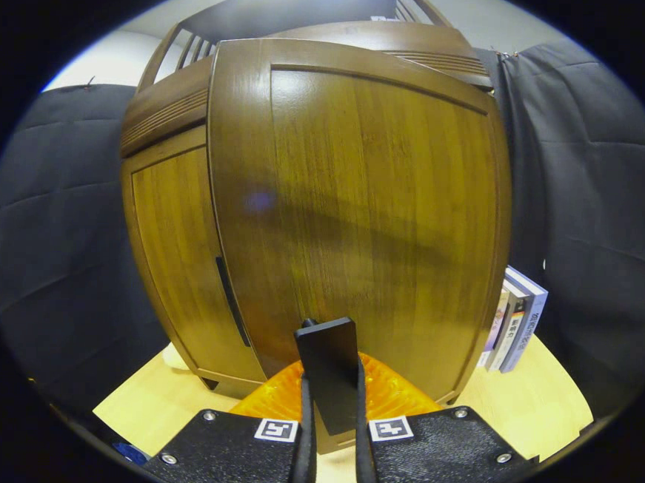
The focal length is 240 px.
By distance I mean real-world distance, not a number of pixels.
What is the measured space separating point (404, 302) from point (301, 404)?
0.324 ft

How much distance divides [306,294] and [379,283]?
0.147 ft

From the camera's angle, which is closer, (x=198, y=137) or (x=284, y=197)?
(x=284, y=197)

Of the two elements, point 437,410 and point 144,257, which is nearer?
point 437,410

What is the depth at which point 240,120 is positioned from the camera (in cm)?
10.1

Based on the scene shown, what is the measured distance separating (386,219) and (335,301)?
6.3 cm

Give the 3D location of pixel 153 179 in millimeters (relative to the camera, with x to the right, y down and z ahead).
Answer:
(-162, -69, 177)

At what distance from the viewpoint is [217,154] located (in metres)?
0.102

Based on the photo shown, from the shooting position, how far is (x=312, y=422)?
67mm

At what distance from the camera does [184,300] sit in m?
0.207

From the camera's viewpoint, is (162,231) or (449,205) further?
(162,231)

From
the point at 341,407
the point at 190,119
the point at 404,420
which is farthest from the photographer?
the point at 190,119

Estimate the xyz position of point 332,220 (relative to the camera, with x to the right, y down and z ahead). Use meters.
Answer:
(0.006, -0.013, 0.126)

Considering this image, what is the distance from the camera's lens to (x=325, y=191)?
0.120m

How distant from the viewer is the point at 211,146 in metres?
0.101

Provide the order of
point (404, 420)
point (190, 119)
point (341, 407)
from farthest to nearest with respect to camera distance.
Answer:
1. point (190, 119)
2. point (341, 407)
3. point (404, 420)

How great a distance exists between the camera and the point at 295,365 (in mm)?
116

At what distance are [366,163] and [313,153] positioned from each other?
1.15 inches

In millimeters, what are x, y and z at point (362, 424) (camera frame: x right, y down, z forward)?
(13, 76, 60)

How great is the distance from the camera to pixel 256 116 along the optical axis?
103 mm

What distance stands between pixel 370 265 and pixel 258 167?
0.087 metres

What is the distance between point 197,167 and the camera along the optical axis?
0.543ft

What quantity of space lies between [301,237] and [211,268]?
107 millimetres
